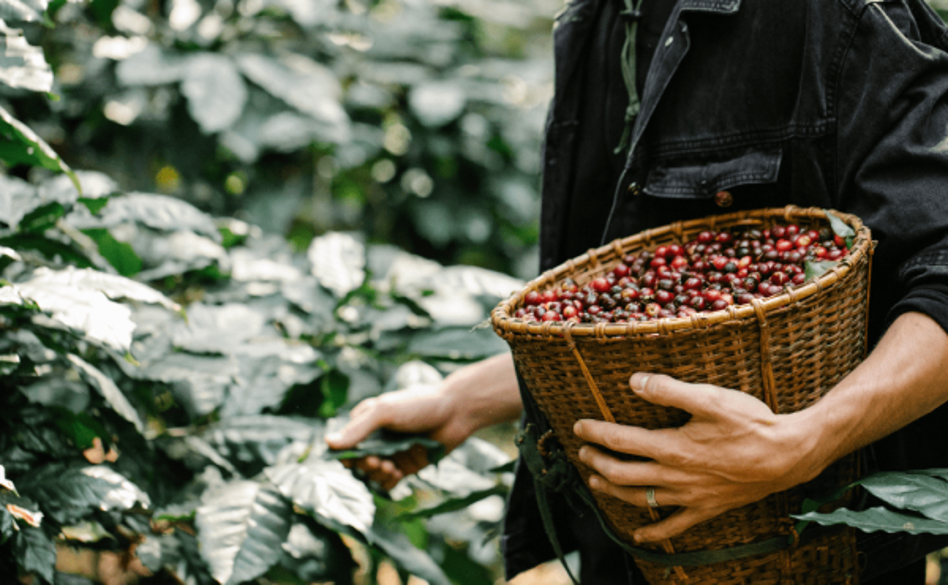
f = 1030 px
real length of the basket rim, in centimetres?
29.3 cm
real length of the pile of coffee cherries, in centimetres?
28.0 cm
Please tell me the depth of the pile of coffee cherries as seen from the camera. I need it in centimetres.
85.1 cm
